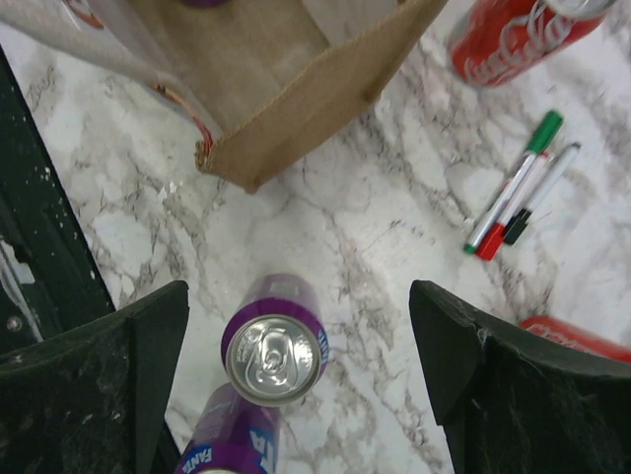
<question>Should the end effector go left or right so it's aligned with the red can at pixel (x=503, y=37)?</question>
<answer>right</answer>
<question>The purple beverage can at pixel (x=235, y=436) — depth? Round it.</question>
<answer>~0.25 m</answer>
<question>After going 0.099 m forward, am I still short of the red can at pixel (x=503, y=37)?</question>
<answer>yes</answer>
<question>Does reaching the purple beverage can at pixel (x=235, y=436) mean moving the hand left or right?</question>
<answer>left</answer>
